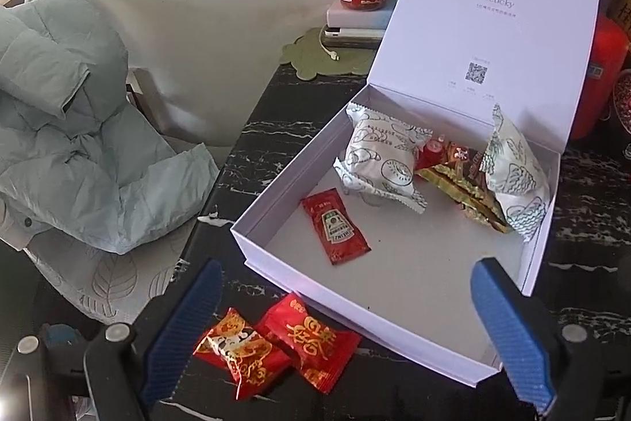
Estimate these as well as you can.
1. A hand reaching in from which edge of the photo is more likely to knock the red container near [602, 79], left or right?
right
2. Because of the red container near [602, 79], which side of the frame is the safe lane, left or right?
left
